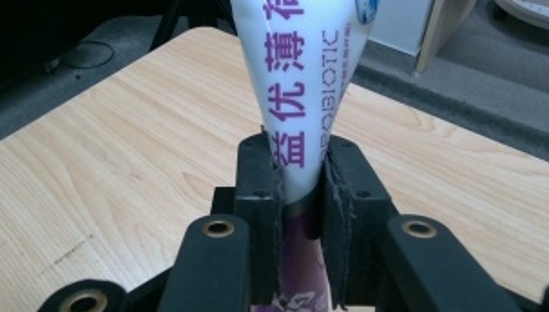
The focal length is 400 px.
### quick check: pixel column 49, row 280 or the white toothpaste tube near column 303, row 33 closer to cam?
the white toothpaste tube near column 303, row 33

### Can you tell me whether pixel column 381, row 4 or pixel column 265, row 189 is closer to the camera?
pixel column 265, row 189

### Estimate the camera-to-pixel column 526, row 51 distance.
around 1457 mm

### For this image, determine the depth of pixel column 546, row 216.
around 285 mm

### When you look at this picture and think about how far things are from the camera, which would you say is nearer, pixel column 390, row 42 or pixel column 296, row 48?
pixel column 296, row 48

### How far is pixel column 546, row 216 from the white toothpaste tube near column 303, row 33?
around 289 mm

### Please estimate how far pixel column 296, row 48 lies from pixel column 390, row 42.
around 1411 mm

